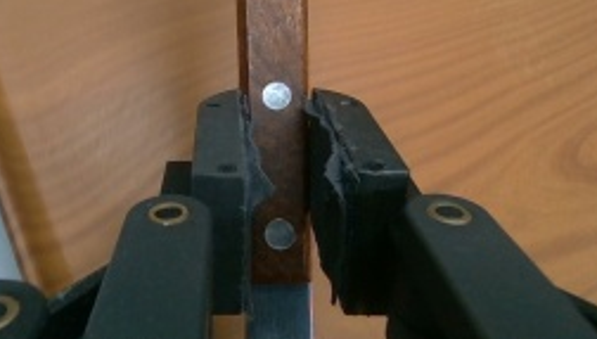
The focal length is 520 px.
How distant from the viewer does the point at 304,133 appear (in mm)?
99

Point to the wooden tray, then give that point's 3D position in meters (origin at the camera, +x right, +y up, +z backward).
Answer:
[553,22], at (0.099, 0.058, -0.212)

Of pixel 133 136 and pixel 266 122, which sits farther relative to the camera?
pixel 133 136

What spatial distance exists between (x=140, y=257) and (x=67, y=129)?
0.224ft

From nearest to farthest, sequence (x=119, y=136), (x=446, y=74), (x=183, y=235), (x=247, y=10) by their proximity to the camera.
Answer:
(x=183, y=235) → (x=247, y=10) → (x=119, y=136) → (x=446, y=74)

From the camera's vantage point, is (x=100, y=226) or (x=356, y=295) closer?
(x=356, y=295)

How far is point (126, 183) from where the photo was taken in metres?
0.120

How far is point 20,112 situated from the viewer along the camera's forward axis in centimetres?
11.3

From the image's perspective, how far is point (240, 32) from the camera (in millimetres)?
97

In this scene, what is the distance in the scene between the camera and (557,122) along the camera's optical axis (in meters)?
0.194

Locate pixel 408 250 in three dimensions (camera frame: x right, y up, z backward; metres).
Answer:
(0.015, -0.011, -0.076)

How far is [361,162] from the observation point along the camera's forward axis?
0.081m

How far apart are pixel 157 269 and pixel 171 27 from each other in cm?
9.4

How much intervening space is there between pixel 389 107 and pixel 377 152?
0.082m

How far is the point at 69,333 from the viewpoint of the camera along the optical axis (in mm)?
66

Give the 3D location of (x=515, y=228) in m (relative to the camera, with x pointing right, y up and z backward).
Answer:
(0.065, -0.018, -0.170)

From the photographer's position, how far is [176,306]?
0.056 m

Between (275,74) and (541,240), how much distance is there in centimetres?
11.6

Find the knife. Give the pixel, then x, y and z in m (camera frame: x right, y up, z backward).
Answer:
(273, 67), at (-0.005, 0.019, -0.097)
